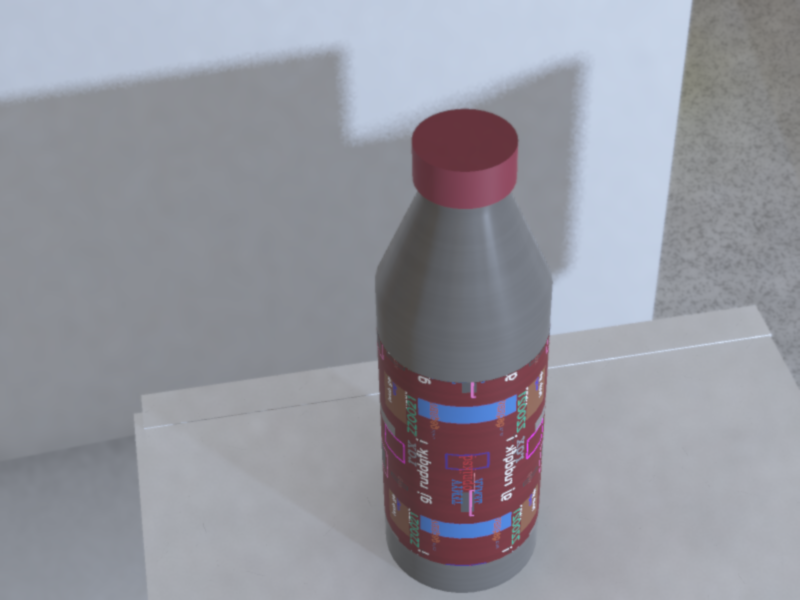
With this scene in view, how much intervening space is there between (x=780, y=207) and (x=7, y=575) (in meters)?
1.717

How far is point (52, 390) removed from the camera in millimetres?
919

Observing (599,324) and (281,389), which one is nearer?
(281,389)

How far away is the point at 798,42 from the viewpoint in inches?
106.34

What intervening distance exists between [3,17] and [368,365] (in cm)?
29.0

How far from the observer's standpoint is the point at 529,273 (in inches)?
17.30

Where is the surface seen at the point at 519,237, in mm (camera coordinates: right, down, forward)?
(35, -18, 435)

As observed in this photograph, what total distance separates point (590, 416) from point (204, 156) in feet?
1.108

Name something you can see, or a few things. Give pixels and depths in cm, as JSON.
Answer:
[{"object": "bottle", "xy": [463, 361], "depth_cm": 44.2}]

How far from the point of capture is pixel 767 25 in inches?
108.08

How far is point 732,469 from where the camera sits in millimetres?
556

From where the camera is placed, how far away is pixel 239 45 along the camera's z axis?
0.792 meters

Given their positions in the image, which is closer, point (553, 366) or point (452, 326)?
point (452, 326)

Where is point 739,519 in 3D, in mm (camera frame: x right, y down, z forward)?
(122, 79, 538)

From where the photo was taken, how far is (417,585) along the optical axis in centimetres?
52.0

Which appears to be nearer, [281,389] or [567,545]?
[567,545]

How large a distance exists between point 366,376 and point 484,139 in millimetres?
193

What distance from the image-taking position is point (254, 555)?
0.531 meters
